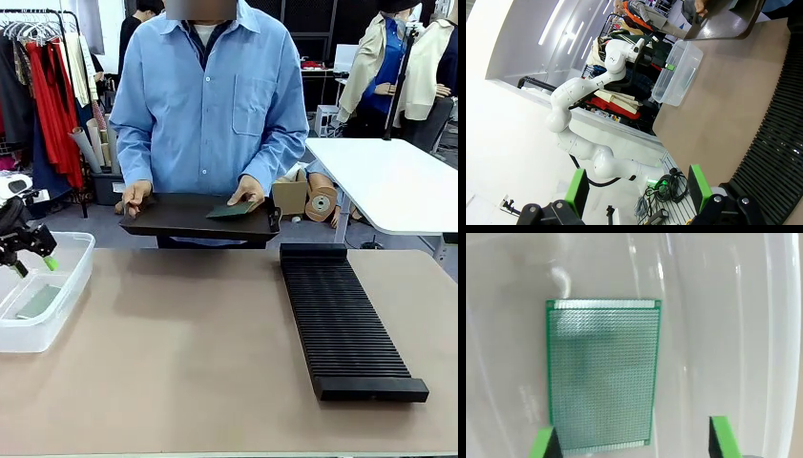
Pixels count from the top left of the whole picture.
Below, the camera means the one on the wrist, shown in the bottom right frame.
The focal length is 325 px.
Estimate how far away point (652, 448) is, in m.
0.265
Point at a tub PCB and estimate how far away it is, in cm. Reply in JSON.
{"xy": [603, 373], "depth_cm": 23.3}
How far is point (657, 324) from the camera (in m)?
0.234
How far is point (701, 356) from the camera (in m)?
0.249
